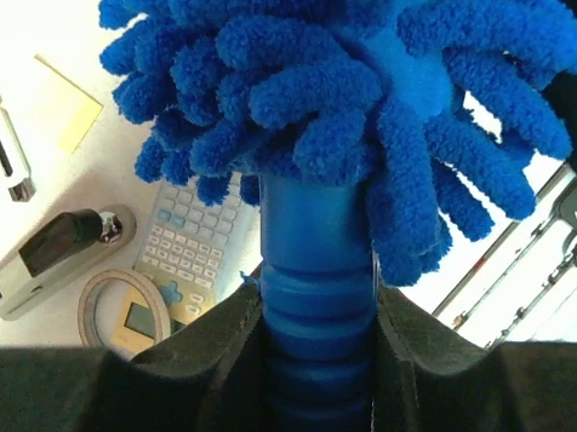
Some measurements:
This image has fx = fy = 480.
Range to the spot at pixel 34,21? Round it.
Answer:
0.44m.
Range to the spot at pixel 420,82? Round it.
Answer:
0.09m.
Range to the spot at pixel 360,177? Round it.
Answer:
0.09m.
